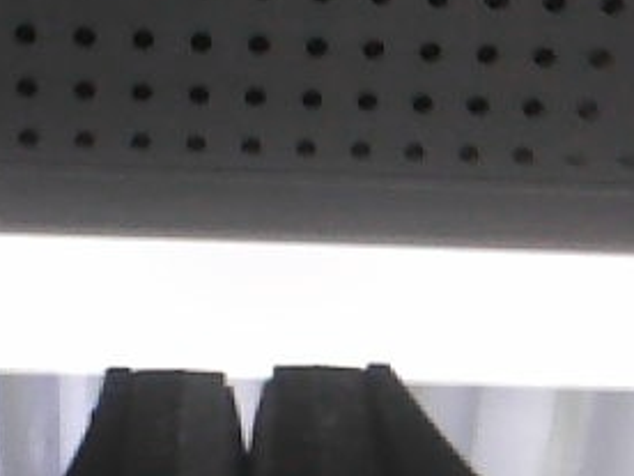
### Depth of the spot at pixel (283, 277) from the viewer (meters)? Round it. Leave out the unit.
0.34

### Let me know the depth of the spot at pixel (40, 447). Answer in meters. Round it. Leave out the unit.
1.30

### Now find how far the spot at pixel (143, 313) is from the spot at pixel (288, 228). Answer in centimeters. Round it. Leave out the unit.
5

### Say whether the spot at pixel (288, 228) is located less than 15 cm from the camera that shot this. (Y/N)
N

